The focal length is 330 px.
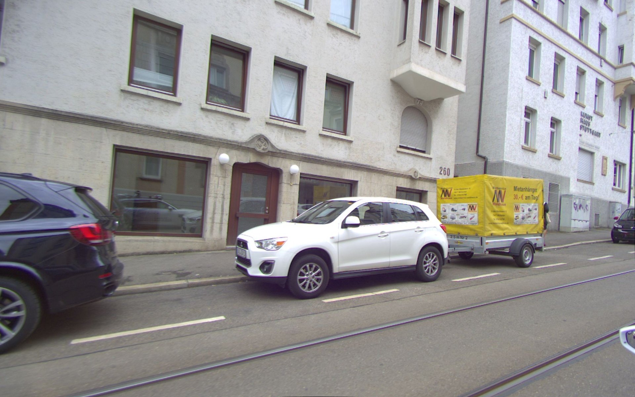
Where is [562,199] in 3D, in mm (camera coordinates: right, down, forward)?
(12398, -73, 16660)

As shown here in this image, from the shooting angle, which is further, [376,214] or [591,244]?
[591,244]

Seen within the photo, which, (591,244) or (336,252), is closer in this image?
(336,252)

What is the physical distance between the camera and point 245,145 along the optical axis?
849 cm

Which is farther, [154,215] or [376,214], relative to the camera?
[154,215]

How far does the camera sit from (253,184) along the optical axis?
1085 centimetres

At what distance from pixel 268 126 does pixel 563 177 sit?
54.4 feet

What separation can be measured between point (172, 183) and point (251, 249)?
825cm

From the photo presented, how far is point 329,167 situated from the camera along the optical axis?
9877 millimetres

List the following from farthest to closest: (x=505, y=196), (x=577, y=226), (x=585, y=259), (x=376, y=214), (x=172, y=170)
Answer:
(x=577, y=226), (x=172, y=170), (x=585, y=259), (x=505, y=196), (x=376, y=214)

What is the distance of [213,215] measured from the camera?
8162mm

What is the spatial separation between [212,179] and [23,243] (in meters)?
4.99

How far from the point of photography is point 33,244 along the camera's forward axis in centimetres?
324

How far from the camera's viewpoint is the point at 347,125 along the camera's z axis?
10.3m

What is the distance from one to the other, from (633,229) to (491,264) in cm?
1049

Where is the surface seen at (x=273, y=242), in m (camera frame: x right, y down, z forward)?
(-0.69, 0.59, 4.83)

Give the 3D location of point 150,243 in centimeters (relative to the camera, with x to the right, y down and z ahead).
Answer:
(-387, 94, 744)

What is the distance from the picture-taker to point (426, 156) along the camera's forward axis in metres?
12.0

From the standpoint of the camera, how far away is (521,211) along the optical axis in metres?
8.33

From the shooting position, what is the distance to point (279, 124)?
8992 millimetres

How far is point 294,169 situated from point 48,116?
214 inches

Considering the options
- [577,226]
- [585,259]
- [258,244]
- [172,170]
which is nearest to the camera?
[258,244]

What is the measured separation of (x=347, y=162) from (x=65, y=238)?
774 cm
